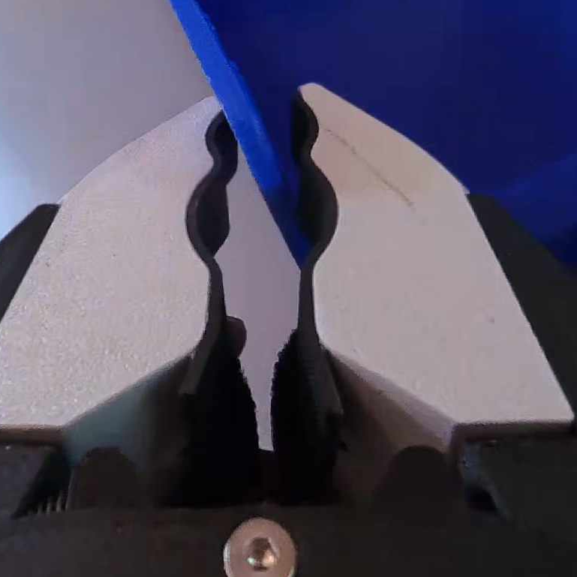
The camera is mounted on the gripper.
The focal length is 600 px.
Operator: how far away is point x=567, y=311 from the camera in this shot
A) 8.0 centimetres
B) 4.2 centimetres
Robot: A
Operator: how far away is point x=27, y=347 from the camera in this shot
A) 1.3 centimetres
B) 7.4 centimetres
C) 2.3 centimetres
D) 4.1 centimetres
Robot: B
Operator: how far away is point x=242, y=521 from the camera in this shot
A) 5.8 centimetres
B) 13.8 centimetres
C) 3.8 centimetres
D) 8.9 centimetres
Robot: A
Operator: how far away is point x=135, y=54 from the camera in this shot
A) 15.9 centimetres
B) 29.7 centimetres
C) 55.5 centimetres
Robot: B
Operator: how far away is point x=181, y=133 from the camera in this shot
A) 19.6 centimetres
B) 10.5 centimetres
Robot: B
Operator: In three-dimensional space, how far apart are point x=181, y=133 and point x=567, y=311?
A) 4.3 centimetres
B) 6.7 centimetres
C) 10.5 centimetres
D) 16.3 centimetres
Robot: B
